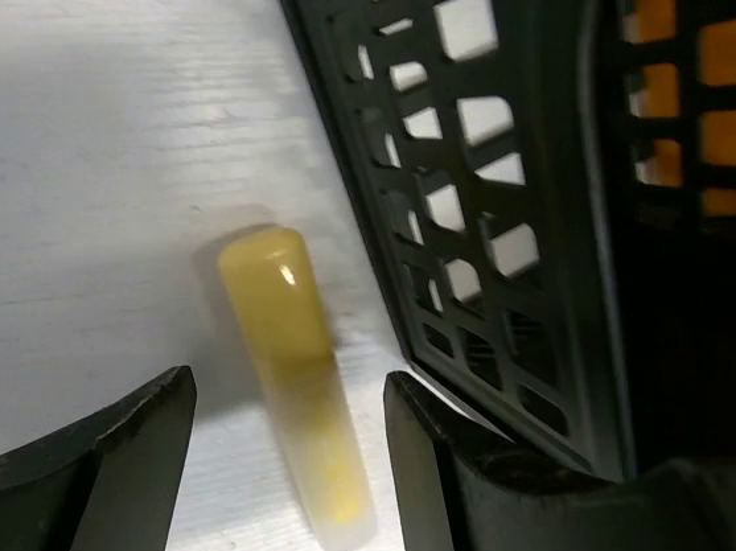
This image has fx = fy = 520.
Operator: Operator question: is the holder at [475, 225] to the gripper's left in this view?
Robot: Nope
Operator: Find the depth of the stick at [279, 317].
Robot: Approx. 13.8 centimetres
